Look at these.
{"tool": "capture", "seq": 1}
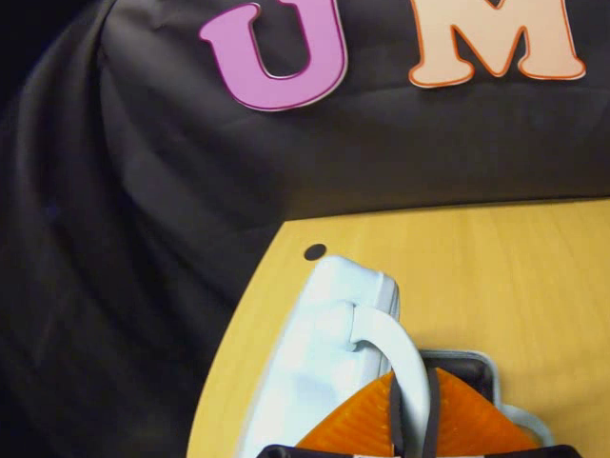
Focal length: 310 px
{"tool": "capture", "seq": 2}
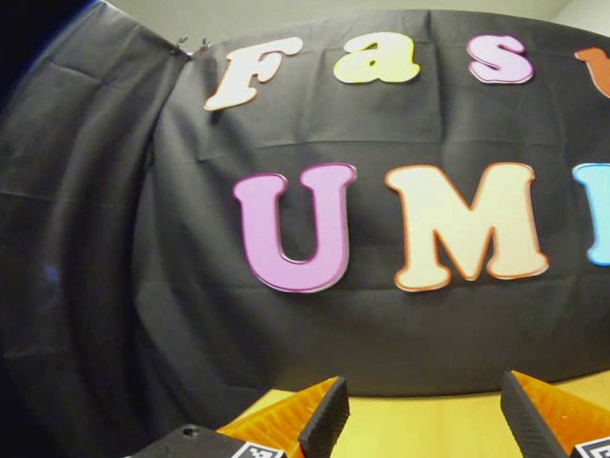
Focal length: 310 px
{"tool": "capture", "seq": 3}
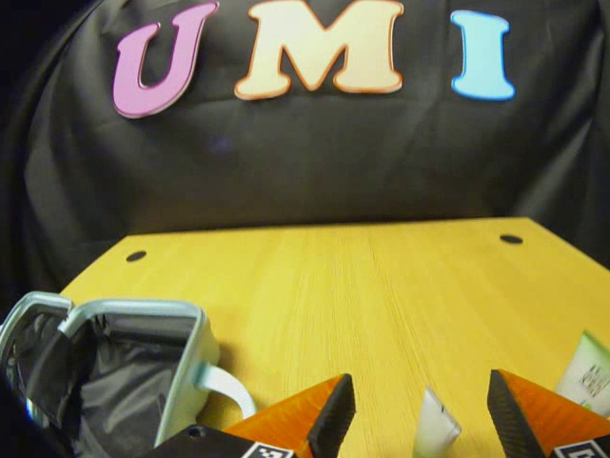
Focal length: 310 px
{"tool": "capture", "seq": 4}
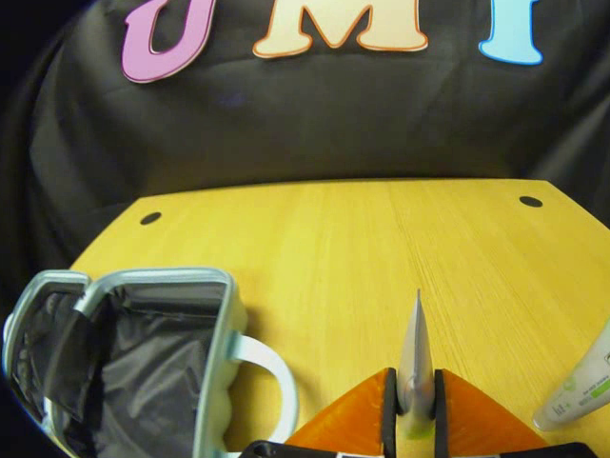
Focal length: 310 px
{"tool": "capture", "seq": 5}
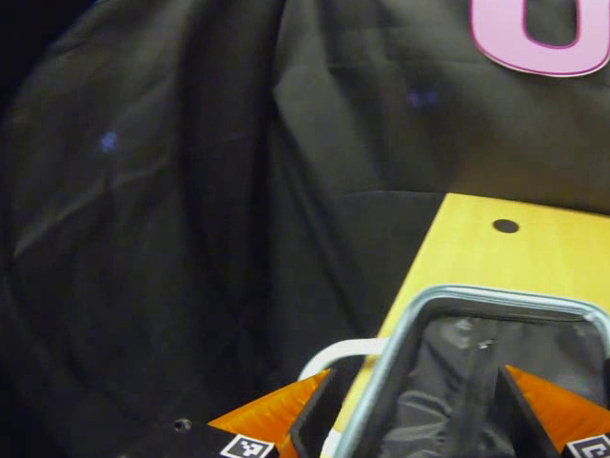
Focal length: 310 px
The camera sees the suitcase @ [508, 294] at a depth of 253 millimeters.
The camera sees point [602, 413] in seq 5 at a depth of 45 millimeters.
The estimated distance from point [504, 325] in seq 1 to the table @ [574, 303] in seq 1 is 130 millimeters.
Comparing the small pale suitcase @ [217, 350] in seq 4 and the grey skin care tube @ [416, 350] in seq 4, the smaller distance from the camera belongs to the grey skin care tube.
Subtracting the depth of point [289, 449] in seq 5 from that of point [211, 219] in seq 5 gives 463 millimeters.
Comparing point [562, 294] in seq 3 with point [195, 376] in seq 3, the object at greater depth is point [562, 294] in seq 3.
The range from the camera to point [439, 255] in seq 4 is 392 millimeters.
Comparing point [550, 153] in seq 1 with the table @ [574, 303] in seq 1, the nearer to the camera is the table @ [574, 303] in seq 1.
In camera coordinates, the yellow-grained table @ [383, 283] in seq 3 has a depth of 426 millimeters.
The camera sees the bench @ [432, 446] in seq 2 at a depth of 377 millimeters.
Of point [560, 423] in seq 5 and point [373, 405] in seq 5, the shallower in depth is point [560, 423] in seq 5.
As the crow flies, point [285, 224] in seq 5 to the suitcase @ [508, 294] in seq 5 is 543 millimeters.
